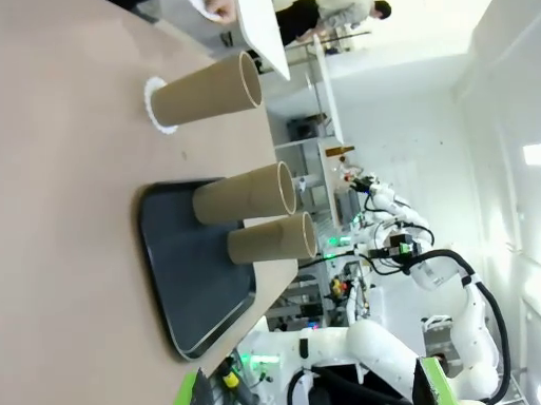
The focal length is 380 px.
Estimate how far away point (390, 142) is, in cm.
521.0
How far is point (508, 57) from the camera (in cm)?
306.5
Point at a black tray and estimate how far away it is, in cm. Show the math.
Location: (203, 291)
Edges: (179, 182), (217, 338)
Apparent size = sqrt((217 - 179)**2 + (338 - 182)**2) = 161 px
Real size ~ 26.0 cm
Depth = focal length * real size / apparent size = 380 * 26.0 / 161 = 61.4 cm
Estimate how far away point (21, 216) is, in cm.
29.9
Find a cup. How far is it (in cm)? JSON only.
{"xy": [226, 88], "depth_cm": 50.2}
